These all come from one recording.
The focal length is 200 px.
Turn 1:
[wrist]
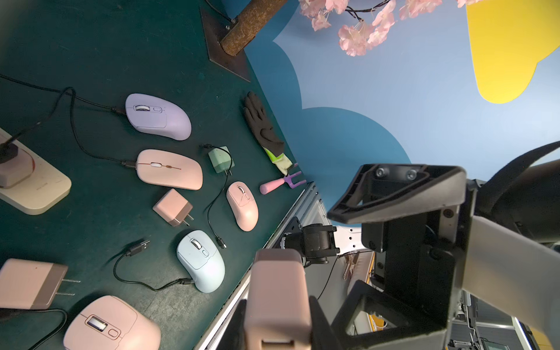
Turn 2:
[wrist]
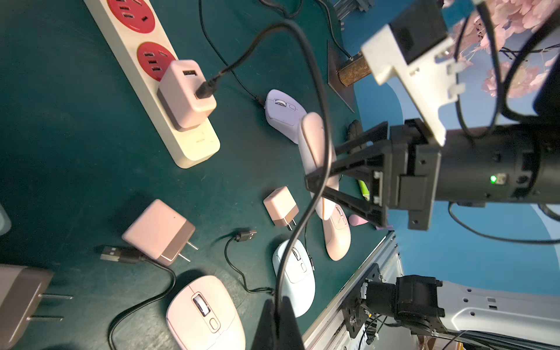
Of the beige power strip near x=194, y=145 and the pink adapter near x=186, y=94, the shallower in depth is the pink adapter.
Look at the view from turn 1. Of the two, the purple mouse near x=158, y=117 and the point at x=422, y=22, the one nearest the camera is the purple mouse near x=158, y=117.
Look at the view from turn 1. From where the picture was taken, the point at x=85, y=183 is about 10.1 in away.
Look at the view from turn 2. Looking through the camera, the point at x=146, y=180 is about 7.5 in away.
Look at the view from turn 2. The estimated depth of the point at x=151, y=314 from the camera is 7.0 in.
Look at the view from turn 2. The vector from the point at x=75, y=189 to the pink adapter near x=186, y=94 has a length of 4.5 in.
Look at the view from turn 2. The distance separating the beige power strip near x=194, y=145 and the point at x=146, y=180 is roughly 2.2 in.
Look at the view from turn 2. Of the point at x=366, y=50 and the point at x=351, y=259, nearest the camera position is the point at x=366, y=50.
